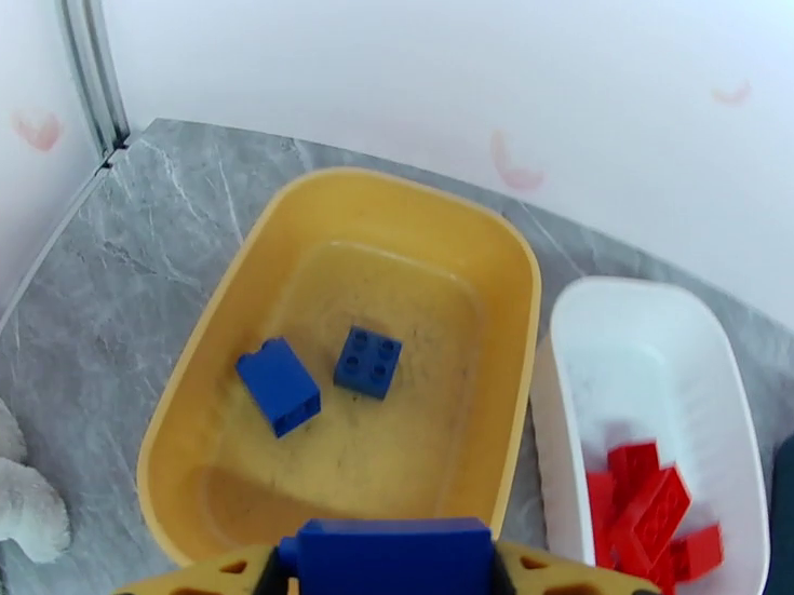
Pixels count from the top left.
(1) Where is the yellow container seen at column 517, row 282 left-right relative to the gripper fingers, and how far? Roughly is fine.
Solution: Looks like 8 cm right.
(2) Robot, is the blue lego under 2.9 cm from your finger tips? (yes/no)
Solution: yes
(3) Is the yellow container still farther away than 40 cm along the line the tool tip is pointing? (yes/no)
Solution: no
